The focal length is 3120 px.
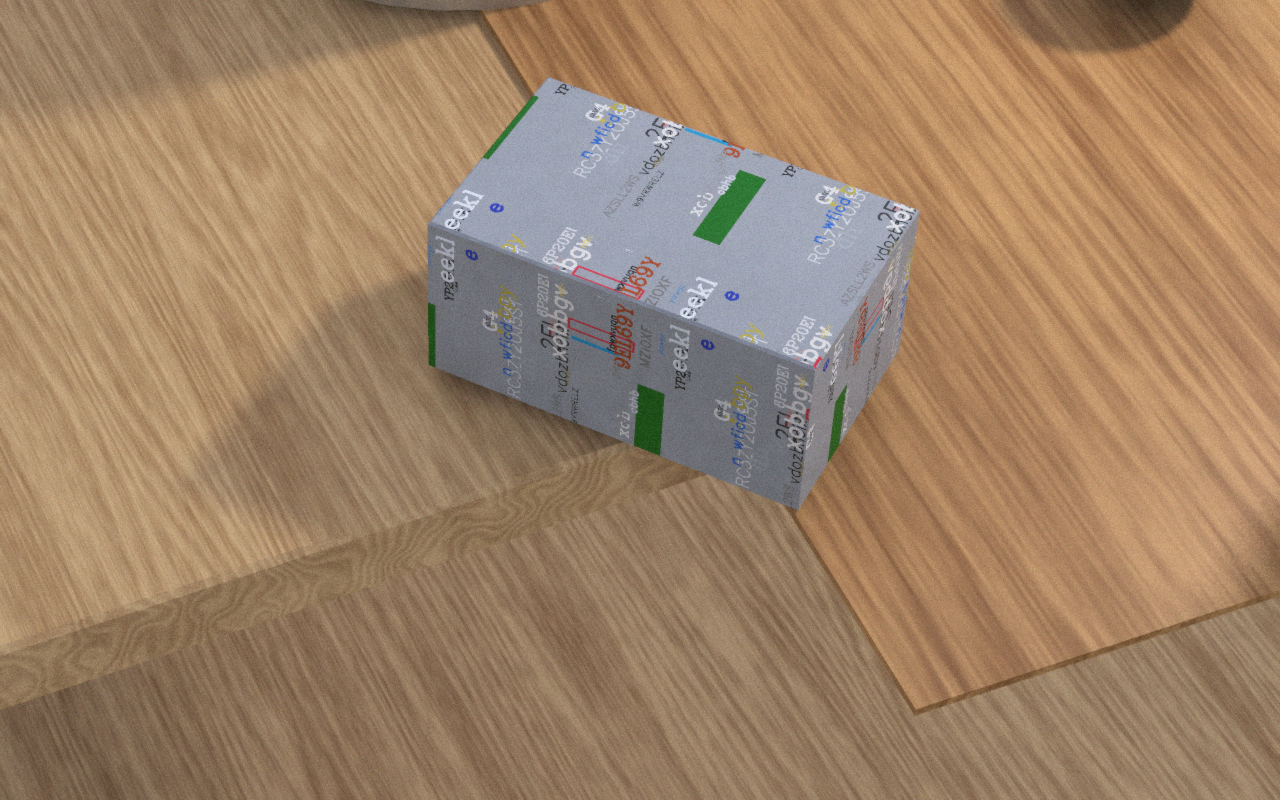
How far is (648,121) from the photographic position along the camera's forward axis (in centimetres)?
94.3

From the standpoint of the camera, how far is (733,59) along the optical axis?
1.059 meters

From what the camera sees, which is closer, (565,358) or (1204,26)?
(565,358)

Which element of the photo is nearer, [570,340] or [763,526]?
[570,340]

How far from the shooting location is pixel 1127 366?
3.166 ft

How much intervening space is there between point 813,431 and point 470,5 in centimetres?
24.8

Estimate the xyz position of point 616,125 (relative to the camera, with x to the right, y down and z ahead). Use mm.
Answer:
(-7, -83, 942)

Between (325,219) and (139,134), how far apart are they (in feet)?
0.242

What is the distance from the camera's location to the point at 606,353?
0.910 metres

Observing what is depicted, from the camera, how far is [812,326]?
885 mm

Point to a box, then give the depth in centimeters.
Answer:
(669,289), 89.3 centimeters

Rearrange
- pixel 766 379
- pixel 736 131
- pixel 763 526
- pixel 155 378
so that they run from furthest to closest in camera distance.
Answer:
pixel 763 526 → pixel 736 131 → pixel 155 378 → pixel 766 379

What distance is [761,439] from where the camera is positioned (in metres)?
0.903

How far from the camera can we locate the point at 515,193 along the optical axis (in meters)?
0.919

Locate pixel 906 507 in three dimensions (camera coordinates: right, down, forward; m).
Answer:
(0.078, 0.032, 0.920)

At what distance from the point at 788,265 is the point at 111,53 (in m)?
0.277

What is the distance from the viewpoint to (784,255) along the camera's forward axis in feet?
2.970

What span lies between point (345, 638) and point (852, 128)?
1016 mm
